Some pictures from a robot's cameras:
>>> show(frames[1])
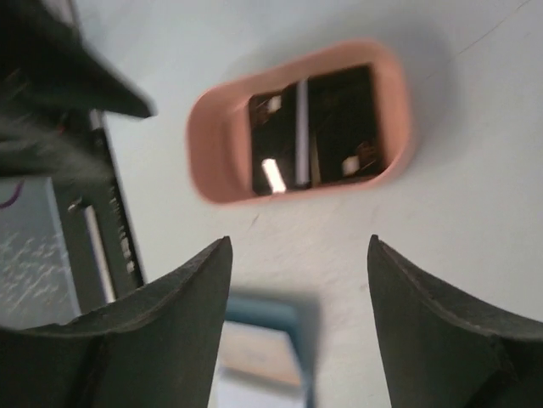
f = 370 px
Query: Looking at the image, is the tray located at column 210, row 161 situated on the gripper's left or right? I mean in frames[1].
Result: The side of the gripper that the tray located at column 210, row 161 is on is the left.
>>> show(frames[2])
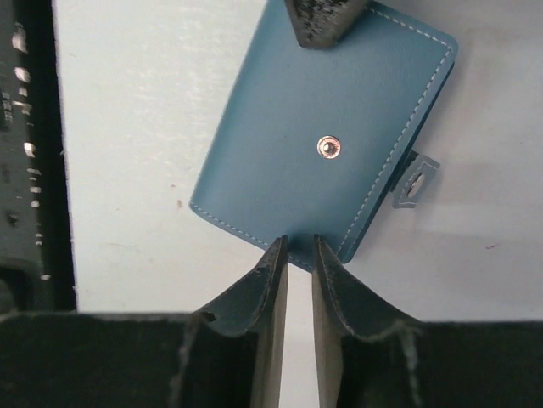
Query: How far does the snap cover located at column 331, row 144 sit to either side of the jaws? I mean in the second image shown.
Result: The arm's lateral step to align the jaws with the snap cover located at column 331, row 144 is 0.5 inches right.
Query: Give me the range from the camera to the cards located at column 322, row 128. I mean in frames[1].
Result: From where the picture was taken, the cards located at column 322, row 128 is about 11.5 inches away.
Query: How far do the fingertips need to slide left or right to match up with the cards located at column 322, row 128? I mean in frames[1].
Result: For the fingers to line up with the cards located at column 322, row 128, the hand should shift 0.7 inches right.
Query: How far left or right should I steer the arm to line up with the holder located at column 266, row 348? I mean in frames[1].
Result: Measured sideways from the fingers, the position of the holder located at column 266, row 348 is 1.1 inches left.
